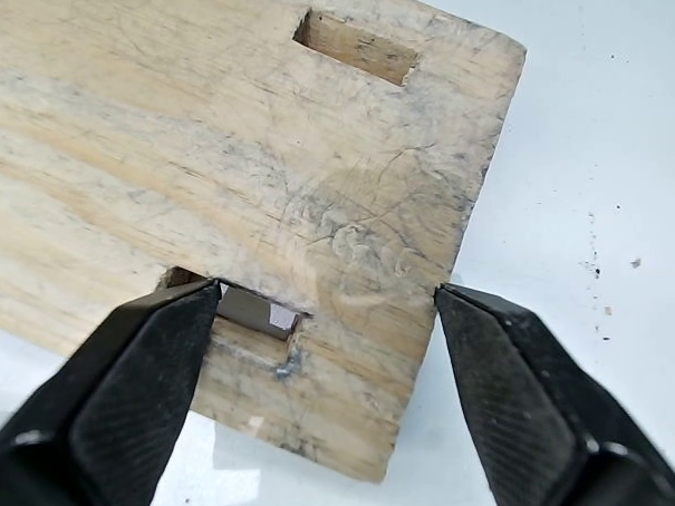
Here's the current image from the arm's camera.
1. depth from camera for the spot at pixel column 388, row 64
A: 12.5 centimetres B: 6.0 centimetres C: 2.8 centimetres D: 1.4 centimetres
A
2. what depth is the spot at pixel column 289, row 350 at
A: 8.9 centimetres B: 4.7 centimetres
A
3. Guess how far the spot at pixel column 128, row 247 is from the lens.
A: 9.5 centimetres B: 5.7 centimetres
A
